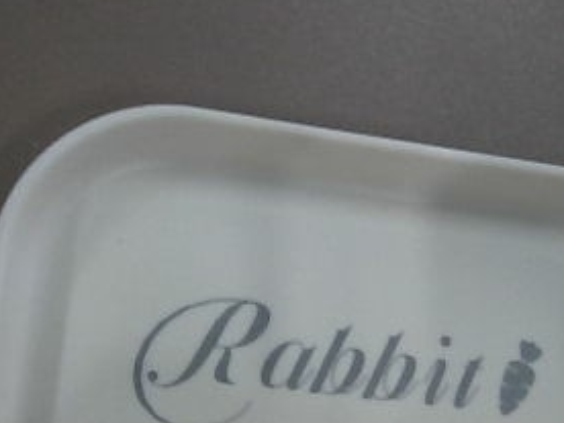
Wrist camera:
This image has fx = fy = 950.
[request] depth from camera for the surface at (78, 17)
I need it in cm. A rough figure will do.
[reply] 21
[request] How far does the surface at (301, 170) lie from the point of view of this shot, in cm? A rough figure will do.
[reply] 20
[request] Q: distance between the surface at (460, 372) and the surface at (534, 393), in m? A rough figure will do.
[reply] 0.02
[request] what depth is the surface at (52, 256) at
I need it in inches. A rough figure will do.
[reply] 7
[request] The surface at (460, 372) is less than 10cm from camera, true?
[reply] No
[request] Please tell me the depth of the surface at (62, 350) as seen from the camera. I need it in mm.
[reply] 187
